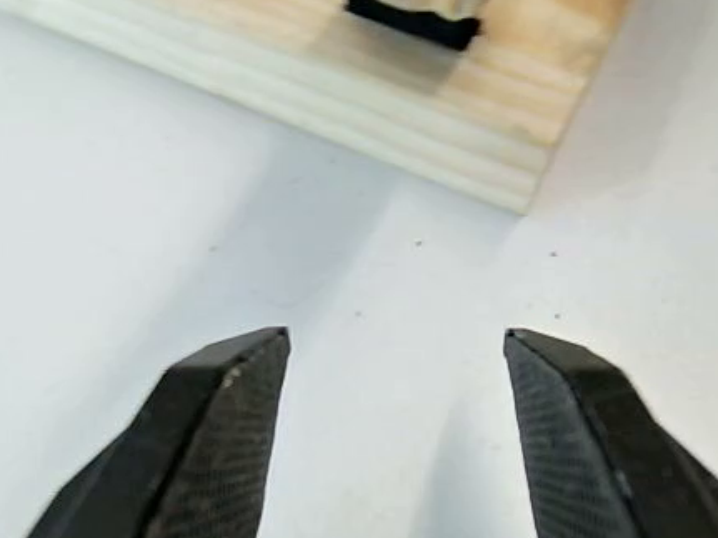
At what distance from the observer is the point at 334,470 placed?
0.111m

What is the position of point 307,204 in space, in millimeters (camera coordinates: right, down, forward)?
(-15, -19, 149)

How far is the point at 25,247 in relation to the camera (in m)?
0.145

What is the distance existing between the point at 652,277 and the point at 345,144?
96 millimetres

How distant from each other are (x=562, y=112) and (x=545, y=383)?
0.268ft

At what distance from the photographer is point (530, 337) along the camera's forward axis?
90 mm

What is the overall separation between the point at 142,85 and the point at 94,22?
2.4 centimetres

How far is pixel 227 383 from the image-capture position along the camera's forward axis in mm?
70

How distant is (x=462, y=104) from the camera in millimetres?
131

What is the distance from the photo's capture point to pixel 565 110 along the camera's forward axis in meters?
0.129

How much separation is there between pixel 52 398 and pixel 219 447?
0.079 m

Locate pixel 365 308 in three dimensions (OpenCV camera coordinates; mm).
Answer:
(2, 11, 132)

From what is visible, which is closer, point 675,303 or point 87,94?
point 675,303

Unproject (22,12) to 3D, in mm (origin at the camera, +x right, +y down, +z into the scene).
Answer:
(-117, -89, 188)

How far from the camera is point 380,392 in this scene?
120 millimetres

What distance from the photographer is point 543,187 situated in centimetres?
14.9

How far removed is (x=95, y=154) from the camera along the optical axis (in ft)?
0.526

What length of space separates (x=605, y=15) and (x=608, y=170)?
0.143 feet

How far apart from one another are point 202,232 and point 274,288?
0.093 ft
